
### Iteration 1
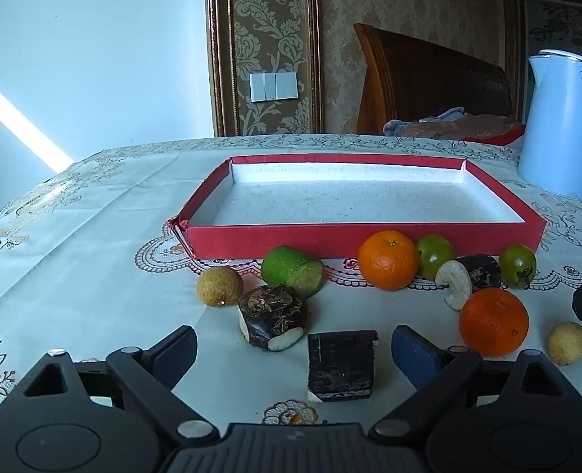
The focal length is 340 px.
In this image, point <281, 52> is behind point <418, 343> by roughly 0.85 meters.
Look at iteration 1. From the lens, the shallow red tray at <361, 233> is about 0.24 meters away.

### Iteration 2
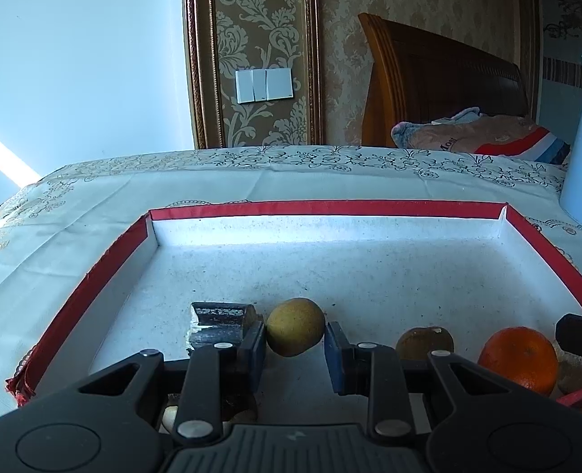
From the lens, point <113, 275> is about 0.21 meters away.
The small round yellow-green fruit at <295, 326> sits 0.14 meters from the camera.
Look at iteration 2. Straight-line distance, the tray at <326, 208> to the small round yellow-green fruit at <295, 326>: 0.14 meters.
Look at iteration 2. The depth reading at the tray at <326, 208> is 0.26 meters.

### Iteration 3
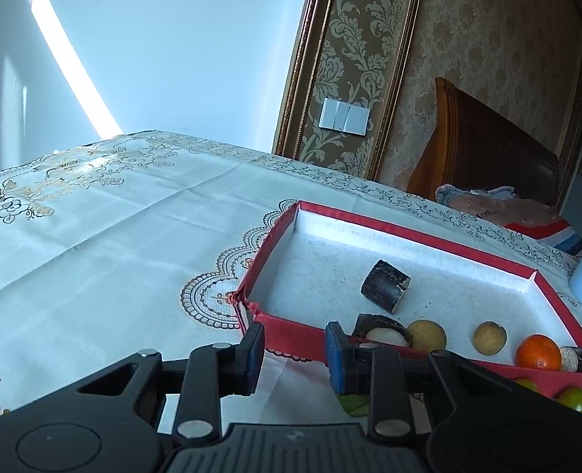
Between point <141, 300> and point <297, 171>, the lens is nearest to point <141, 300>.

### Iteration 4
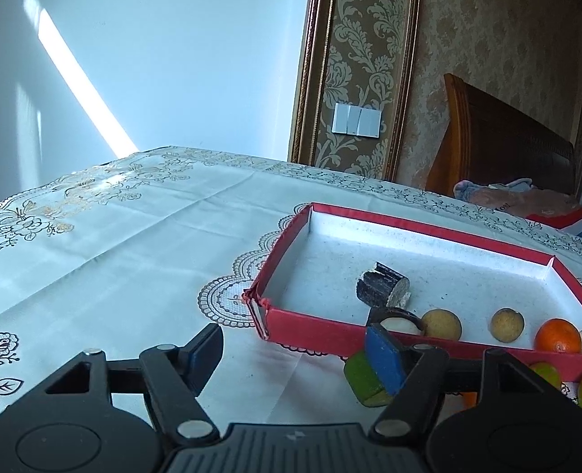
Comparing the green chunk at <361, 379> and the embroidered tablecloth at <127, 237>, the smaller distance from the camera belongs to the green chunk.
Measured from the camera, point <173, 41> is 0.72 meters away.

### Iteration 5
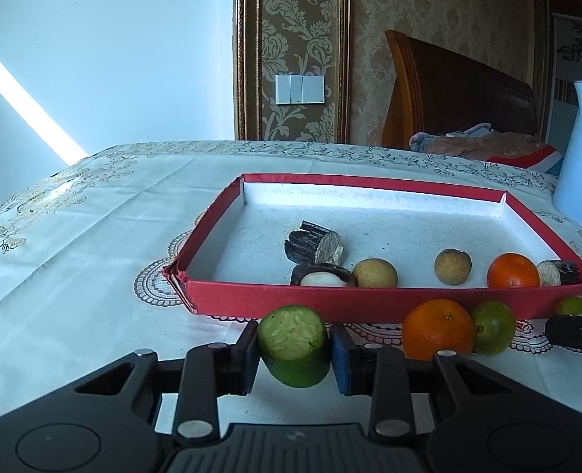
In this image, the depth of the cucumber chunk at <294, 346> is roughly 0.13 meters.

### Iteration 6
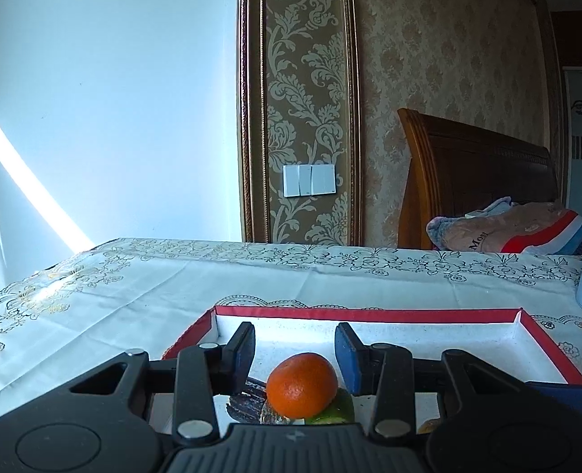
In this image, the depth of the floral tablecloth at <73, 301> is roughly 0.39 meters.
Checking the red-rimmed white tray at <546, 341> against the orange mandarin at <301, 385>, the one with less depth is the orange mandarin.
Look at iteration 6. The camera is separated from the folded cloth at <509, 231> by 1.04 meters.
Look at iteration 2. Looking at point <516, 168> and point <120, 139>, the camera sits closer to point <516, 168>.
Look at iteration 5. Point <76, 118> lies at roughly 0.70 meters from the camera.
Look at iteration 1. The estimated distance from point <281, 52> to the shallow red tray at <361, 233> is 0.93 meters.
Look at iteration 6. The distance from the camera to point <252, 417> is 0.19 meters.
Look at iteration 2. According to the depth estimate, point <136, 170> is 0.50 meters from the camera.
